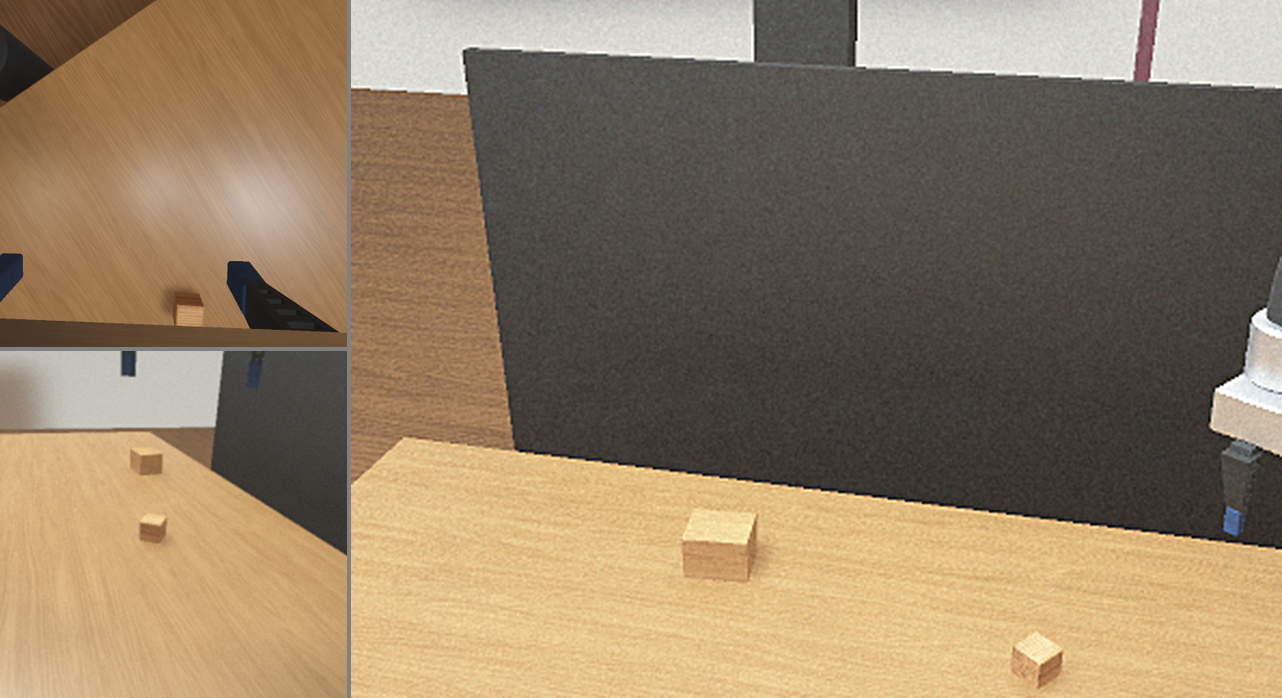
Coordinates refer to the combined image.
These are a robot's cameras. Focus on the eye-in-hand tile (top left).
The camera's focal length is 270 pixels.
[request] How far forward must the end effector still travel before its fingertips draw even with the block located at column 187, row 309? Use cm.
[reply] Close to 18.2 cm.
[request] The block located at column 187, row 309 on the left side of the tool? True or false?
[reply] False.
